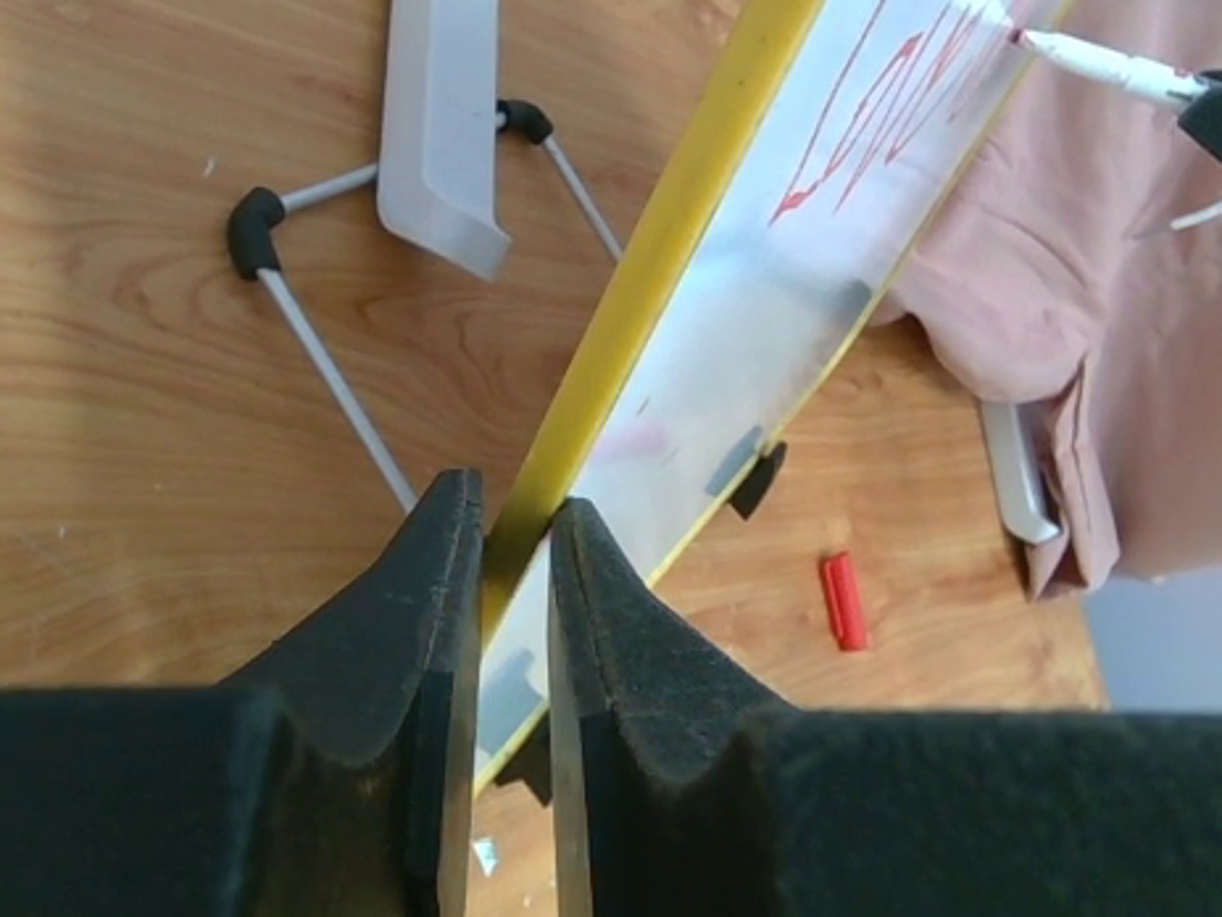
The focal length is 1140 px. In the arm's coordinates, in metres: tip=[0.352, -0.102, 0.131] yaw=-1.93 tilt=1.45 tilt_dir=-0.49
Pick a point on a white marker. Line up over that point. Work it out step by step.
White marker: at (1162, 93)
Going straight down, the gripper lands at: (62, 665)
Offset right in the image ≈ 0.166 m
Offset up in the image ≈ 0.149 m
Image right, in the arm's axes = (cos(yaw), sin(yaw)) = (cos(-1.93), sin(-1.93)) = (-0.352, -0.936)
Image up, in the arm's axes = (-sin(yaw), cos(yaw)) = (0.936, -0.352)
Move = offset right * image right + offset up * image up = 0.166 * (-0.352, -0.936) + 0.149 * (0.936, -0.352) = (0.081, -0.208) m
Goal = tip + move = (0.352, -0.102) + (0.081, -0.208) = (0.433, -0.310) m
Distance to move = sqrt(0.081^2 + (-0.208)^2) = 0.223 m
Lined up before moving (within 0.02 m)? 0.223 >= 0.02, so no
